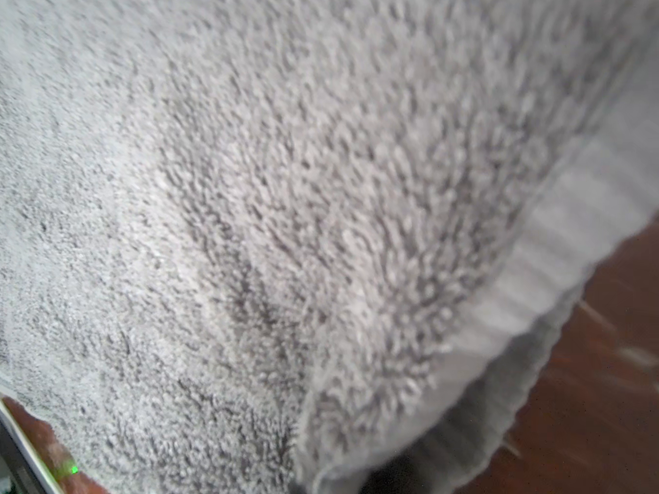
How far from the camera would you say the surface at (29, 124) is? No need to be exact. Don't use digits.
Thirteen centimetres.
Checking: how far is the surface at (465, 472) from my camera right now? No need to be exact. Don't use digits.
Nine centimetres.
So how far away from us is the surface at (170, 345) in this picture? No need to be exact. Don't use digits.
Eleven centimetres.
